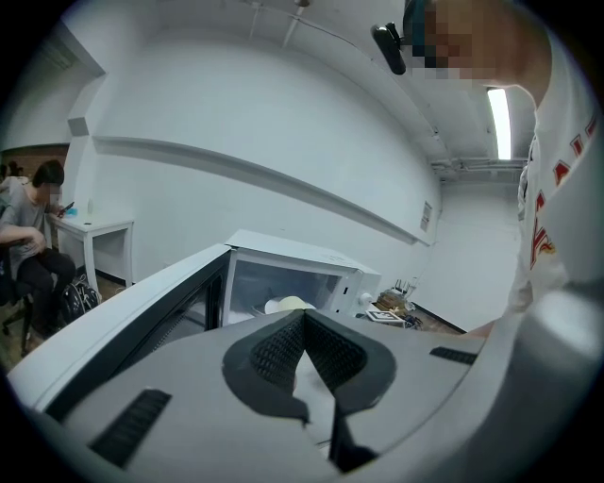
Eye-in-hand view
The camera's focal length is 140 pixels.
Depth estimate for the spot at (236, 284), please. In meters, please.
Roughly 0.510 m.

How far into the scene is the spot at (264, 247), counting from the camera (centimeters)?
Its depth is about 34.4 cm.

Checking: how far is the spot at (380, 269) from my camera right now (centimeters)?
219.3 cm.

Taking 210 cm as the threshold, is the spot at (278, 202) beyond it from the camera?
Nope.

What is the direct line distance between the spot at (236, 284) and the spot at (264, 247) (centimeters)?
The distance is about 27.6 cm.

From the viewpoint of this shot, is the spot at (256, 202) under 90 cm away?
Nope.

